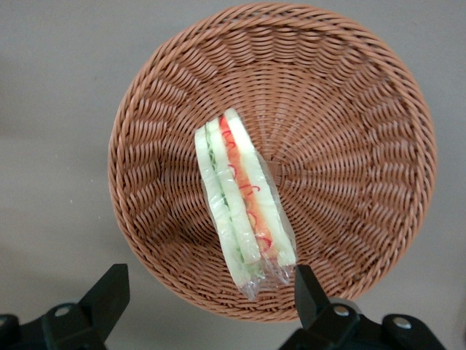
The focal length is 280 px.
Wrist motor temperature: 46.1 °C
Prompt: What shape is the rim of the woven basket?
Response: Round

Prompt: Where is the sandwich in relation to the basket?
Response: The sandwich is lying inside the basket.

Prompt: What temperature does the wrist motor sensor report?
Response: 46.1 °C

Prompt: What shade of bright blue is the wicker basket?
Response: It isn't blue; it's brown.

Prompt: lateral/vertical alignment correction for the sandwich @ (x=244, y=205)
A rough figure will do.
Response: right by 19 millimetres, up by 24 millimetres

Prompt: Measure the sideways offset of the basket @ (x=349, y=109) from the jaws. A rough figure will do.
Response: right by 126 millimetres

